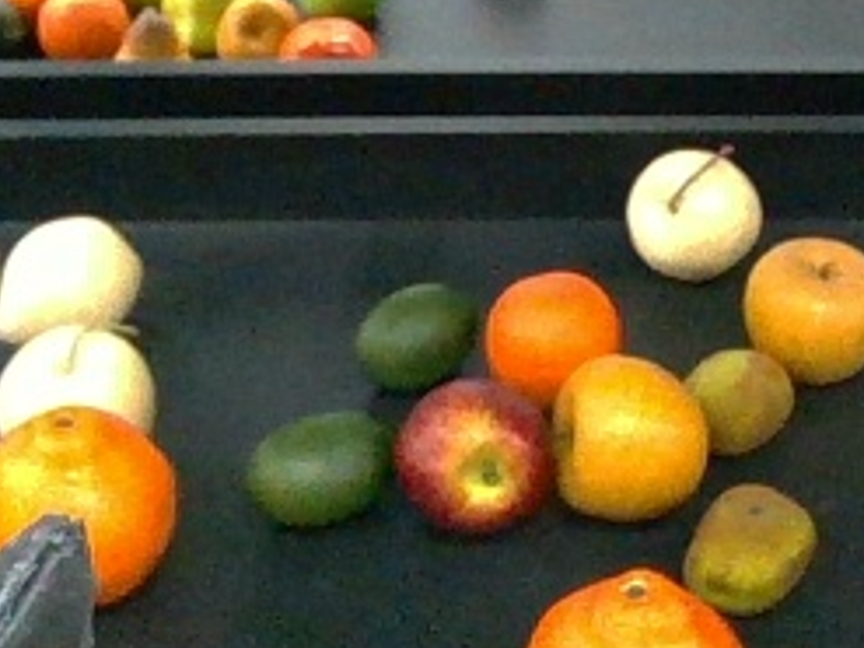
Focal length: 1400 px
### If a robot misplaced the red apple onto the yellow fruit at (631, 436)'s location, which direction in the image fixes it, left or right?
A) right
B) left
B

### After a horizontal mirror of the image, is the red apple found to the left or right of the yellow fruit at (631, 436)?
A) left
B) right
B

